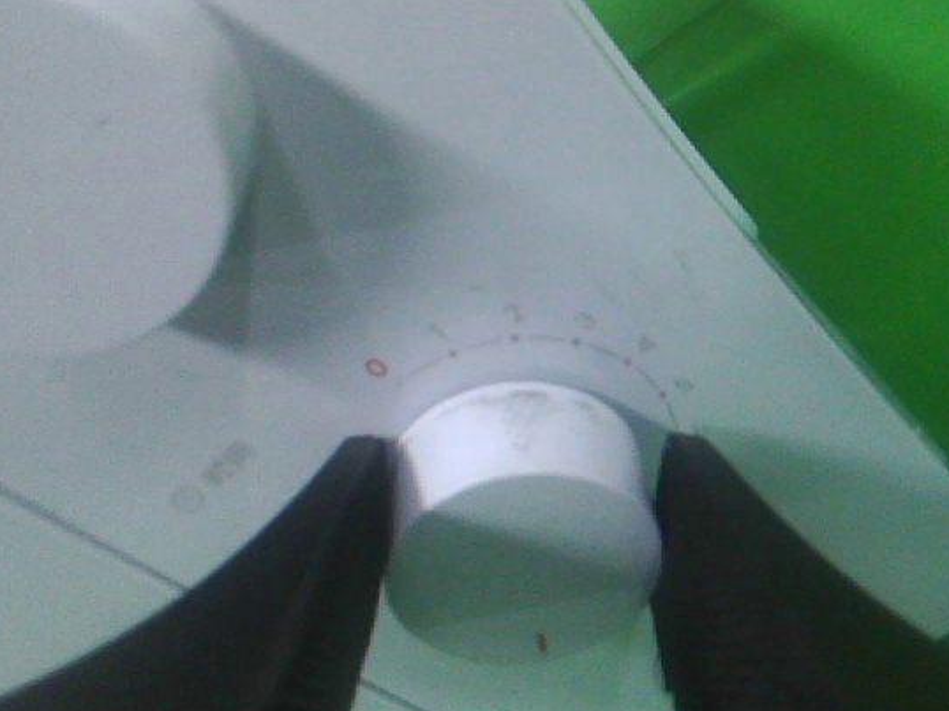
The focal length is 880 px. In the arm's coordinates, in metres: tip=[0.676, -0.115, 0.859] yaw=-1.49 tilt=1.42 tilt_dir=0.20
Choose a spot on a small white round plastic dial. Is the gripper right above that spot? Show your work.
Small white round plastic dial: pixel (514, 542)
Going straight down, the gripper lands at: (521, 503)
Error right in the image ≈ 0.003 m
Error up in the image ≈ -0.012 m
Image right, in the arm's axes = (cos(yaw), sin(yaw)) = (cos(-1.49), sin(-1.49)) = (0.081, -0.997)
Image up, in the arm's axes = (-sin(yaw), cos(yaw)) = (0.997, 0.081)
Move = error right · image right + error up · image up = 0.003 · (0.081, -0.997) + (-0.012) · (0.997, 0.081) = (-0.012, -0.004) m
Target = tip + move = (0.676, -0.115) + (-0.012, -0.004) = (0.664, -0.119) m
Length of the move = √((-0.012)² + (-0.004)²) = 0.013 m
Lined up (within 0.02 m)? 0.013 < 0.02, so yes
